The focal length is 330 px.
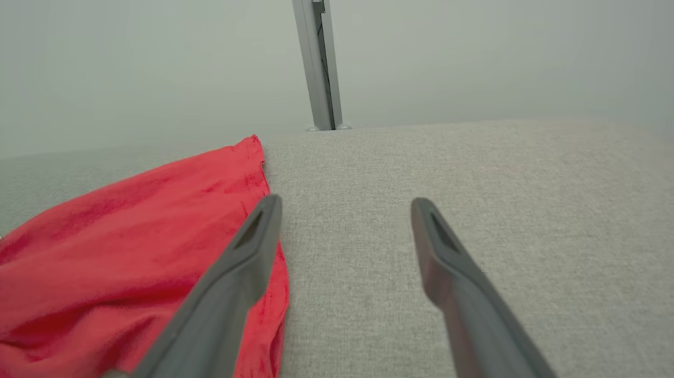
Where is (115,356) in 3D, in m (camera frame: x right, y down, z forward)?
(-0.113, 0.085, 0.168)

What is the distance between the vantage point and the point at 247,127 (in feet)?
2.431

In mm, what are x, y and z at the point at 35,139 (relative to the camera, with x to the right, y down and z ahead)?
(-764, -127, 839)

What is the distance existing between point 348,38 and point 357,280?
1.741ft

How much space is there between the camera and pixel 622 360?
0.490 ft

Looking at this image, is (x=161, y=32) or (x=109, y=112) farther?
(x=109, y=112)

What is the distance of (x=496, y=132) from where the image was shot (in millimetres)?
362

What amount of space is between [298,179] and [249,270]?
0.773 feet

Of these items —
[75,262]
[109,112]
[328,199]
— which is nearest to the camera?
[75,262]

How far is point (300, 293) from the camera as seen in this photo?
20.5 centimetres

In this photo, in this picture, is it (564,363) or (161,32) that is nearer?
(564,363)

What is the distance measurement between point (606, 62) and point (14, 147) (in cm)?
137.4

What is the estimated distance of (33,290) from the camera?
18.8cm

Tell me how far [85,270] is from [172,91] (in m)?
0.611

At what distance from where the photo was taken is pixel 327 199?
0.912 feet

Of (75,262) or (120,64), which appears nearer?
(75,262)

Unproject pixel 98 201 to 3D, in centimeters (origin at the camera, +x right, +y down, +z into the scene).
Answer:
(-19.9, 1.1, 27.9)

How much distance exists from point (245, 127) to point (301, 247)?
56.5 centimetres

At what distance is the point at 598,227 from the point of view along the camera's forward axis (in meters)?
0.219

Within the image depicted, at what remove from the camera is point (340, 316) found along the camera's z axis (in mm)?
189

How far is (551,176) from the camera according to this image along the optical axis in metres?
0.273

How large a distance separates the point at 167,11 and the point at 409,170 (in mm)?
597

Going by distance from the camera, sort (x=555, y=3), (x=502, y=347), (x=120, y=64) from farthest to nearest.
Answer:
(x=120, y=64) → (x=555, y=3) → (x=502, y=347)
